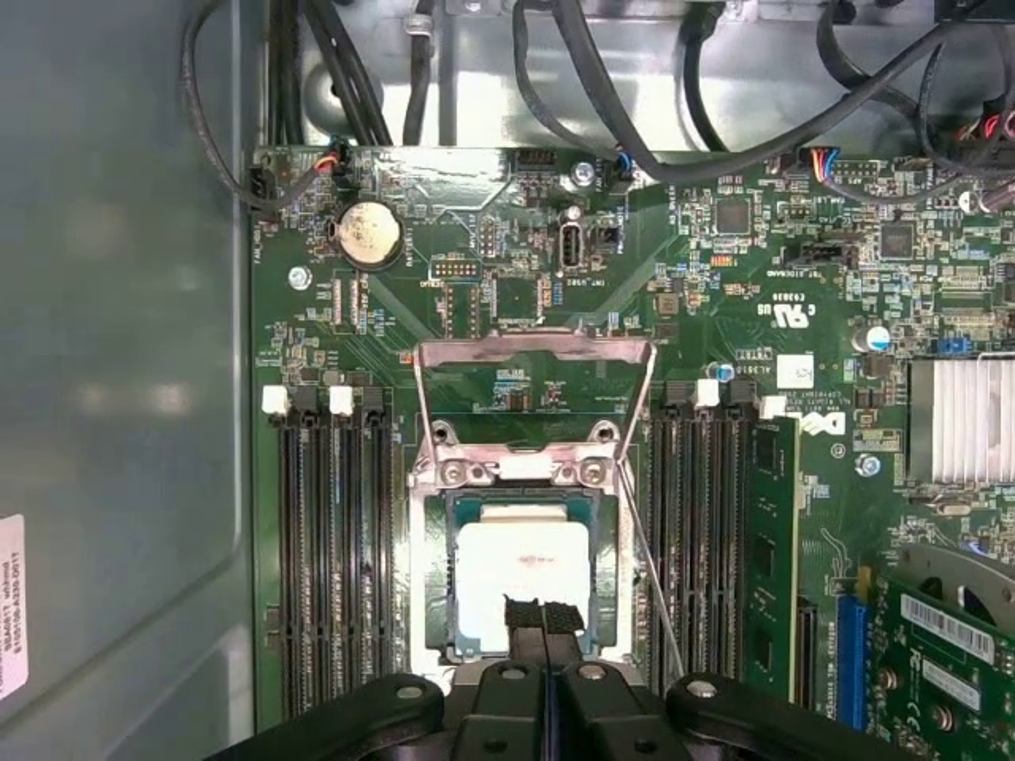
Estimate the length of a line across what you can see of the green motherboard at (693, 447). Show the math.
Physical span ≈ 23.8 cm
Edge pixels: (254, 434), (960, 455)
Span in the image = √((960 - 254)² + (455 - 434)²) = 706 px
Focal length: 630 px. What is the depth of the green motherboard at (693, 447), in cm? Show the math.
Distance from the camera = focal length × physical span / span in the image = 630 × 23.8 / 706 = 21.2 cm
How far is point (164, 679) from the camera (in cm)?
15.8
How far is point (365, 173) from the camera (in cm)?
21.1
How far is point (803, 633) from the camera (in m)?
0.210
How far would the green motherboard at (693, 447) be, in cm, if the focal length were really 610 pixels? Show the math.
Distance from the camera = focal length × physical span / span in the image = 610 × 23.8 / 706 = 20.6 cm
